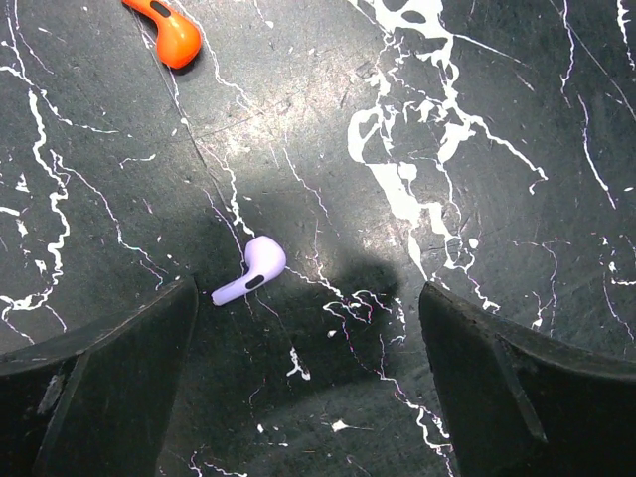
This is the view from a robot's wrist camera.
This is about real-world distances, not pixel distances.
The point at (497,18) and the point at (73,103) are 17cm apart.
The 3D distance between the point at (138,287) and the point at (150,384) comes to 5cm.
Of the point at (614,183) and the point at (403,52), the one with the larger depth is the point at (614,183).
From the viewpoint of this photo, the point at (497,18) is 16cm away.
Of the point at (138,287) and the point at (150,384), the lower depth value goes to the point at (150,384).
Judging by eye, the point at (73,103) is 14cm from the camera.
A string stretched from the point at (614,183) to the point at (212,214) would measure 18cm.
